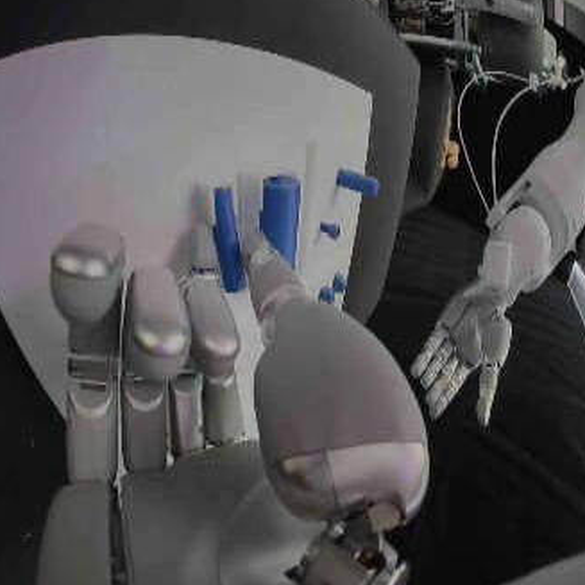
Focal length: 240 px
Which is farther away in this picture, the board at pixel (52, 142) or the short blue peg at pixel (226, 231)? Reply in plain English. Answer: Of the two, the board at pixel (52, 142) and the short blue peg at pixel (226, 231), the farther is the short blue peg.
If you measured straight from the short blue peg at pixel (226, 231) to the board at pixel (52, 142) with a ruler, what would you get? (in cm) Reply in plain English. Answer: A straight line from the short blue peg at pixel (226, 231) to the board at pixel (52, 142) would be 9.9 cm long.
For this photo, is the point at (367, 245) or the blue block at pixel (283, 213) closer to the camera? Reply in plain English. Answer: Between the point at (367, 245) and the blue block at pixel (283, 213), the lens is nearest to the blue block at pixel (283, 213).
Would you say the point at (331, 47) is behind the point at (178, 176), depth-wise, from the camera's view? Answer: Yes.
